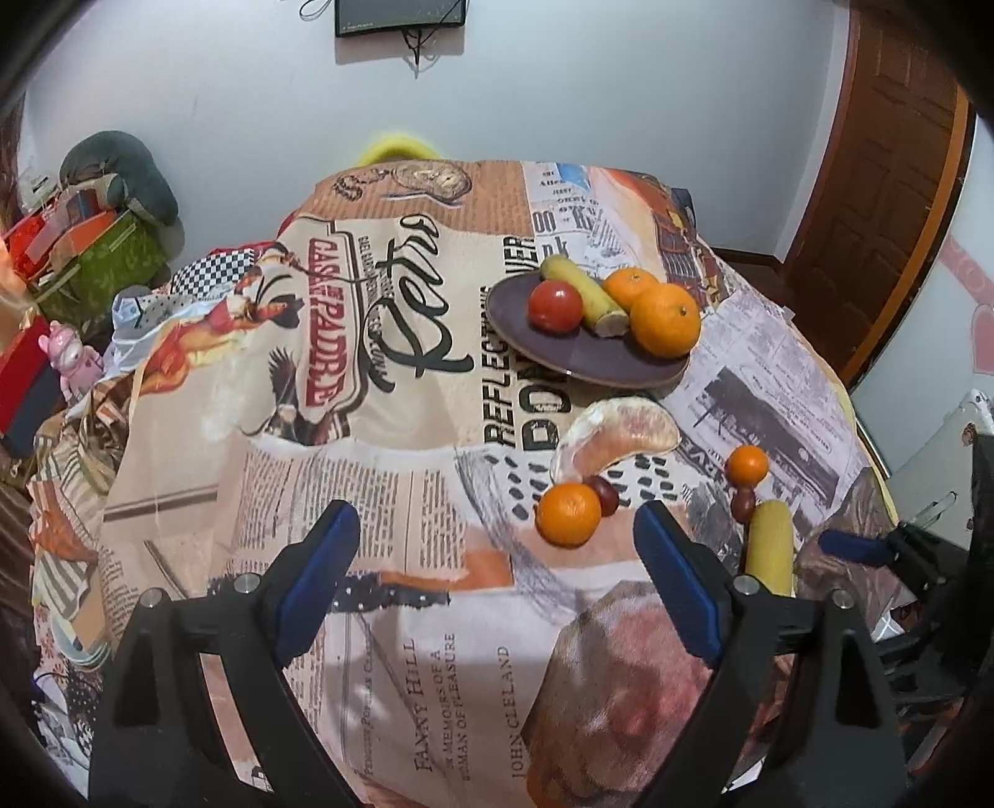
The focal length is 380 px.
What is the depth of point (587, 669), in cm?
15.4
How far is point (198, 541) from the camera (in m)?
0.201
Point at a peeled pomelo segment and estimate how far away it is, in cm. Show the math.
Pixel: (612, 430)
Endpoints: (598, 402), (617, 461)
Size in pixels = sqrt((617 - 598)^2 + (461 - 402)^2) = 62 px
Real size ≈ 4.4 cm
Depth = focal length * real size / size in pixels = 380 * 4.4 / 62 = 27.0 cm
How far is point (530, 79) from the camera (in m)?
0.960
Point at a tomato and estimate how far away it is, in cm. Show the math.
Pixel: (553, 304)
Endpoints: (527, 307), (582, 307)
Size in pixels = 582 - 527 = 55 px
Real size ≈ 4.7 cm
Depth = focal length * real size / size in pixels = 380 * 4.7 / 55 = 32.5 cm
